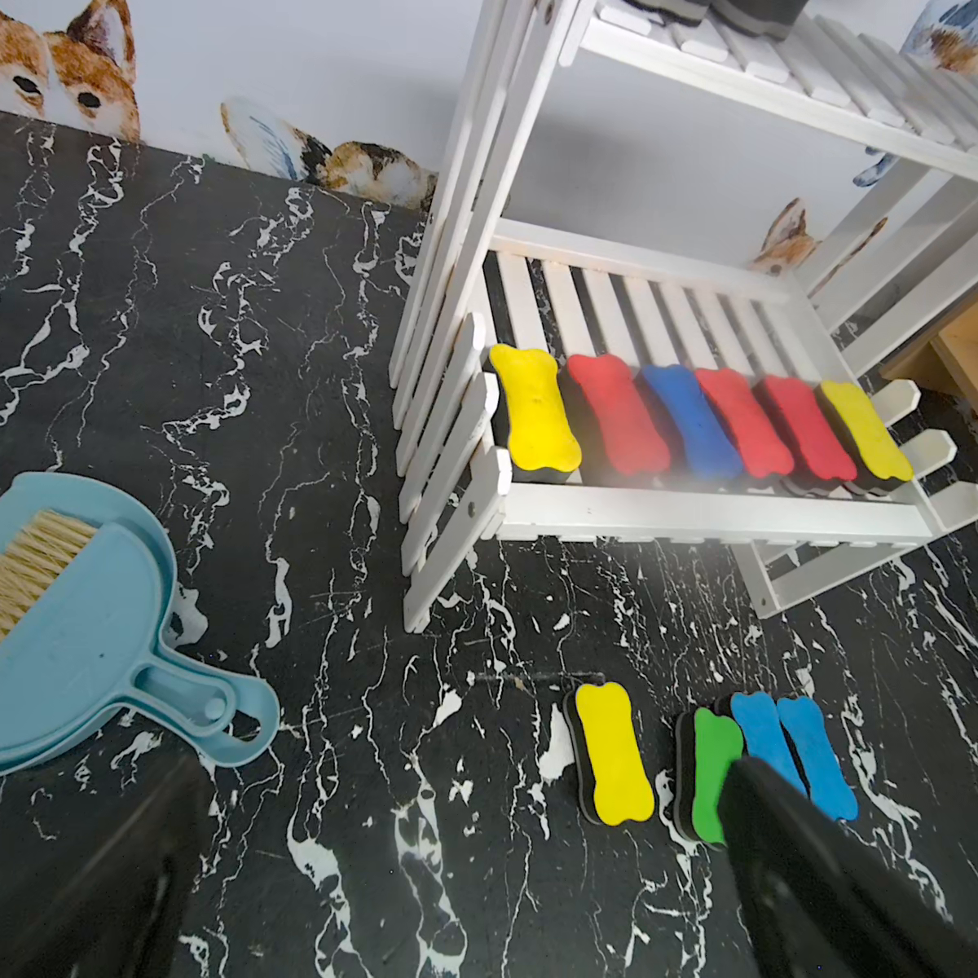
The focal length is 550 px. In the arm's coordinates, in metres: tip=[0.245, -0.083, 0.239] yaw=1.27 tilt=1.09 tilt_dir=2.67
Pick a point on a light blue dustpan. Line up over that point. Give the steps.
Light blue dustpan: pixel (40, 635)
Where the gripper would land: (327, 842)
Error right in the picture ~ -0.154 m
Error up in the picture ~ 0.081 m
Picture right, in the arm's axes = (cos(yaw), sin(yaw)) = (cos(1.27), sin(1.27)) = (0.296, 0.955)
Picture up, in the arm's axes = (-sin(yaw), cos(yaw)) = (-0.955, 0.296)
Move = error right * picture right + error up * picture up = -0.154 * (0.296, 0.955) + 0.081 * (-0.955, 0.296) = (-0.123, -0.123) m
New position = tip + move = (0.245, -0.083) + (-0.123, -0.123) = (0.122, -0.206) m
Distance to move = sqrt((-0.123)**2 + (-0.123)**2) = 0.174 m
Lined up already (within 0.02 m)? 0.174 >= 0.02, so no
